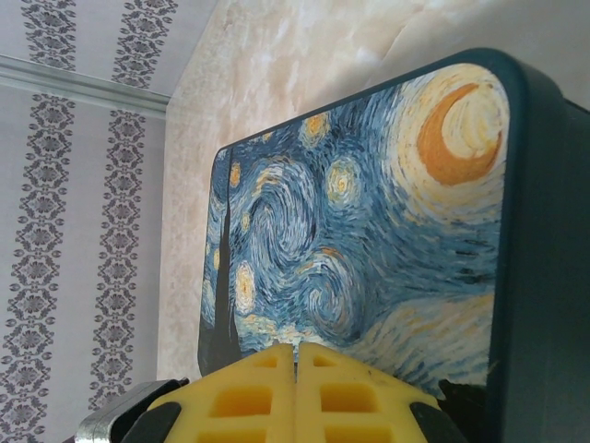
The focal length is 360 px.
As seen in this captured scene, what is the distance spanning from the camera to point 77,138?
70.9cm

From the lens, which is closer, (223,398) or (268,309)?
(223,398)

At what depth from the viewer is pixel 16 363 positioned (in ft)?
1.97

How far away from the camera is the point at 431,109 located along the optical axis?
3.08 inches

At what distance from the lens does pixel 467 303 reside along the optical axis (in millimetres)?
67

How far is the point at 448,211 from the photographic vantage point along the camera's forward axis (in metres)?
0.07

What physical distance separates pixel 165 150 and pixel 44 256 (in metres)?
0.29

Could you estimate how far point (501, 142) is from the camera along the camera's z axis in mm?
64

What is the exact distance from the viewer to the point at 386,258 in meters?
0.09

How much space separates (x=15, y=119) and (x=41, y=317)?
36.3cm

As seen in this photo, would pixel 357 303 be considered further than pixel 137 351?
No

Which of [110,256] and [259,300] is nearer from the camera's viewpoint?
[259,300]

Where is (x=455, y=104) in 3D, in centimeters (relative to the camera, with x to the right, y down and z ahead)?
(3.3, -2.5, 7.4)

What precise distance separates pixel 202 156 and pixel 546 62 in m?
0.43

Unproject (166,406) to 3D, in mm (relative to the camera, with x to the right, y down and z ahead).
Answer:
(-23, 32, 63)

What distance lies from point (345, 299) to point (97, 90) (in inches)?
31.74

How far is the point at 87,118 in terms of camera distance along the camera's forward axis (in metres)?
0.72

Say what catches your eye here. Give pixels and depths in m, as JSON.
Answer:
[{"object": "box lid", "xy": [369, 212], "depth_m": 0.092}]
